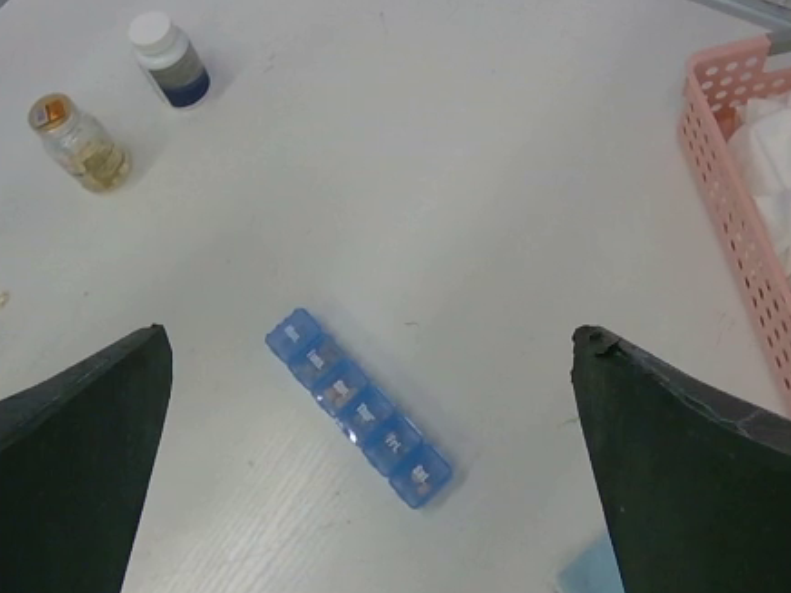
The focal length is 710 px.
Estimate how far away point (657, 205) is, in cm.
55.5
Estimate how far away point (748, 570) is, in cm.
8.0
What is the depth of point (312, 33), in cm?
68.6
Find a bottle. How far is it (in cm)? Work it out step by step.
Location: (164, 49)
Opposite edges: (140, 17), (198, 100)
Apparent span = √((198 − 140)² + (100 − 17)²) = 101 px
Physical span ≈ 8.8 cm
Distance from the camera = focal length × physical span / apparent span = 710 × 8.8 / 101 = 61.9 cm
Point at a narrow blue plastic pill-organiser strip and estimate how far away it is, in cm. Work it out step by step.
Location: (365, 412)
Opposite edges: (285, 321), (436, 492)
Apparent span = √((436 − 285)² + (492 − 321)²) = 228 px
Physical span ≈ 16.7 cm
Distance from the camera = focal length × physical span / apparent span = 710 × 16.7 / 228 = 52.0 cm
